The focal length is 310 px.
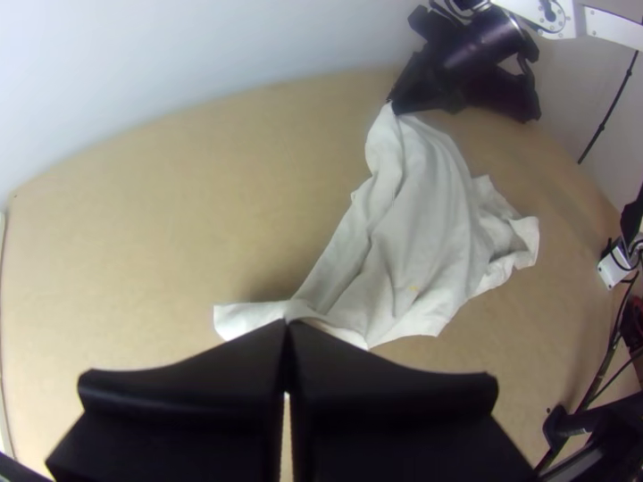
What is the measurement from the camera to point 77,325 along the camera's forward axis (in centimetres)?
26.4

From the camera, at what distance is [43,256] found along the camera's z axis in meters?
0.304

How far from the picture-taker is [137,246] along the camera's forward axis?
33.3cm

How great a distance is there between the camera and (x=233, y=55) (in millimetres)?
564

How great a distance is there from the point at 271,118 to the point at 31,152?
0.542 metres

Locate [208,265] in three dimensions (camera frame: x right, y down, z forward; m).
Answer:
(-0.127, 0.028, 0.330)

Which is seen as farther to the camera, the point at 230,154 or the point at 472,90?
the point at 472,90

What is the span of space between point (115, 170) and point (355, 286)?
41.3cm

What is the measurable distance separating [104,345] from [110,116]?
19.67 inches

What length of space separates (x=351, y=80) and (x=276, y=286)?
0.515 meters

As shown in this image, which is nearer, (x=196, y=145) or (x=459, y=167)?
(x=459, y=167)

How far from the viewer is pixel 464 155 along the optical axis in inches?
19.67

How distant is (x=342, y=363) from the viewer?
6.1 centimetres

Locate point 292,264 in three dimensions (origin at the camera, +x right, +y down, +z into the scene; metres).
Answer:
(-0.032, 0.026, 0.341)

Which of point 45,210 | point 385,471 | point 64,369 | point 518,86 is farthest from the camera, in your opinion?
point 518,86

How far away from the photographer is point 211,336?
284mm

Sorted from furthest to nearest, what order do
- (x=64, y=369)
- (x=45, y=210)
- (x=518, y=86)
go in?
(x=518, y=86) > (x=45, y=210) > (x=64, y=369)

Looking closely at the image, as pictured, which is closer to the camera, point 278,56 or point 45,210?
point 45,210

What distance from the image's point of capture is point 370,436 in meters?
0.040

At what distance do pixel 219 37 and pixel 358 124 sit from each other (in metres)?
0.348

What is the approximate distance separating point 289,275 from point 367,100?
416 millimetres

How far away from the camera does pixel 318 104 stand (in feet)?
1.771

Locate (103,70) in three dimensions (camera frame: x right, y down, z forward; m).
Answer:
(-0.414, -0.344, 0.421)
